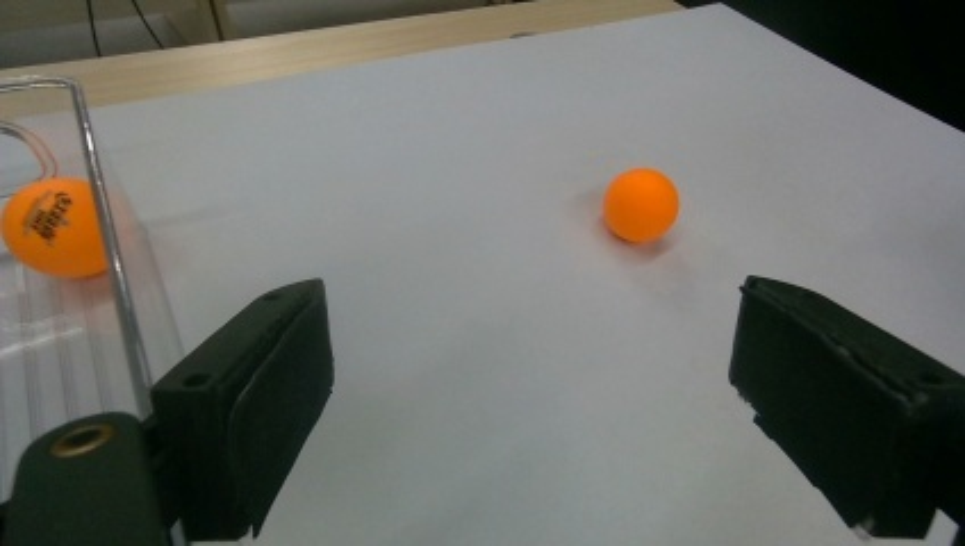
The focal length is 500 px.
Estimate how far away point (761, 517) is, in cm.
19.0
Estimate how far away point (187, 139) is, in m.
0.278
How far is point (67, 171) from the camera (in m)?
0.248
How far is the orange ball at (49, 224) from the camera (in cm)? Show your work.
Physical span ≈ 3.8 cm
Edges: (41, 181), (60, 276)
Span in the image = √((60 - 41)² + (276 - 181)²) = 97 px
Distance from the camera = focal length × physical span / span in the image = 500 × 3.8 / 97 = 19.6 cm
